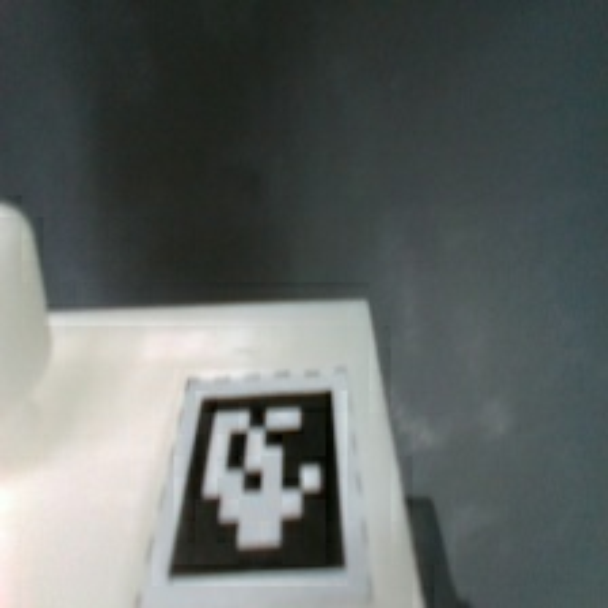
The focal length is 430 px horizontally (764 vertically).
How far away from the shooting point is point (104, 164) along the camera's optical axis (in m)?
0.137

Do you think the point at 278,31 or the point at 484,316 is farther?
the point at 484,316

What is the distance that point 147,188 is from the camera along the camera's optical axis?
0.139 metres

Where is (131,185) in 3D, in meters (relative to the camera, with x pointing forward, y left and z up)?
(0.138, 0.057, 0.021)

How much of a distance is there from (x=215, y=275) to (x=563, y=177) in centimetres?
11.6

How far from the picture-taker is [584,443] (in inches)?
6.44

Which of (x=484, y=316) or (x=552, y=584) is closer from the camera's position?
(x=484, y=316)

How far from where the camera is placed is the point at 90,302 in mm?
147

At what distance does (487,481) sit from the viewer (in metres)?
0.167

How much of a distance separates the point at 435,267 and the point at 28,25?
134mm

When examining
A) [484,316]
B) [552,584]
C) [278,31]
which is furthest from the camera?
[552,584]

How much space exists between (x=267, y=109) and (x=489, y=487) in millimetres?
117

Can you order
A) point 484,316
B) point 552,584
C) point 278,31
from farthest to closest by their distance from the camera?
point 552,584
point 484,316
point 278,31

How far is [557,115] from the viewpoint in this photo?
5.35 inches

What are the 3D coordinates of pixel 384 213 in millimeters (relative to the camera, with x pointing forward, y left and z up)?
(142, -25, 16)

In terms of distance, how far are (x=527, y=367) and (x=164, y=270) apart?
13.0 centimetres

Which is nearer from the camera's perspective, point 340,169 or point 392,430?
point 340,169

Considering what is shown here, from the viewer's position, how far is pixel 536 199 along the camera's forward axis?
0.142m

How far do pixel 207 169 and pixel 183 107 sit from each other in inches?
0.50

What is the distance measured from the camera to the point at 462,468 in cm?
16.5

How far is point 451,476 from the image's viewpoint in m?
0.166

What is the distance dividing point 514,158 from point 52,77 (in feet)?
0.475

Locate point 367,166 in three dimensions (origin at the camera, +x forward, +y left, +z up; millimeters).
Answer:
(138, -19, 24)
